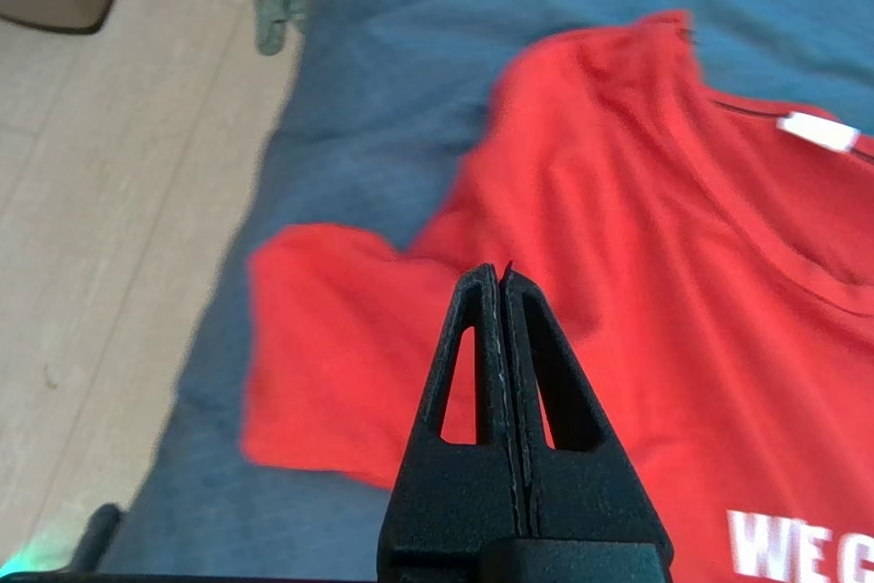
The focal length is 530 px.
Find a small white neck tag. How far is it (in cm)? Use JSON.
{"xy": [829, 133], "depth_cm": 24.0}
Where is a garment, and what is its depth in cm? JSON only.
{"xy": [745, 259], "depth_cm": 23.2}
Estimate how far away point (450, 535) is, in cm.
7.0
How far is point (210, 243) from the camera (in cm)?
84.1
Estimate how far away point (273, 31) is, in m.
0.951
